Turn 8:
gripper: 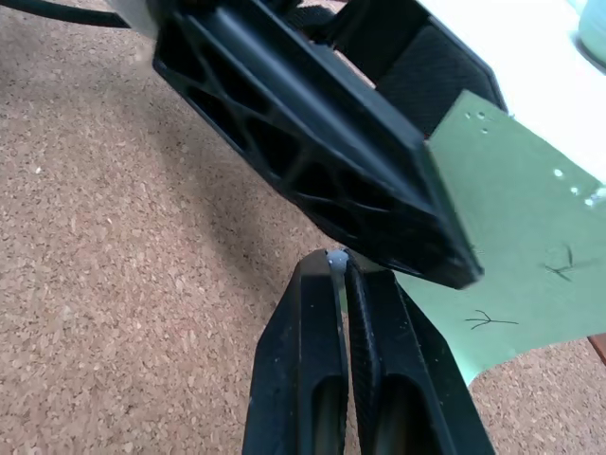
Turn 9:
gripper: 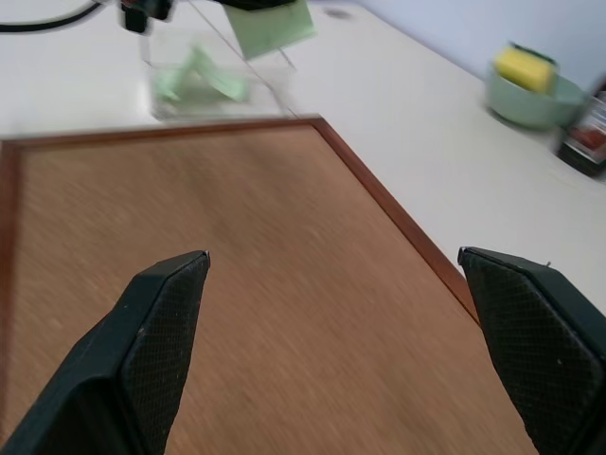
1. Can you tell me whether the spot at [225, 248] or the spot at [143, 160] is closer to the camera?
the spot at [225, 248]
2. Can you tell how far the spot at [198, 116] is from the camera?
approximately 374 mm
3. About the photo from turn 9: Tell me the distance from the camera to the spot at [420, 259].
approximately 276 mm
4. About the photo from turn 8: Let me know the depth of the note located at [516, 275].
approximately 77 mm
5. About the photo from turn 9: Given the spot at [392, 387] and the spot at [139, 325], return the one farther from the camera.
the spot at [392, 387]
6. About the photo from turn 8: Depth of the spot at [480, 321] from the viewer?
approximately 89 mm
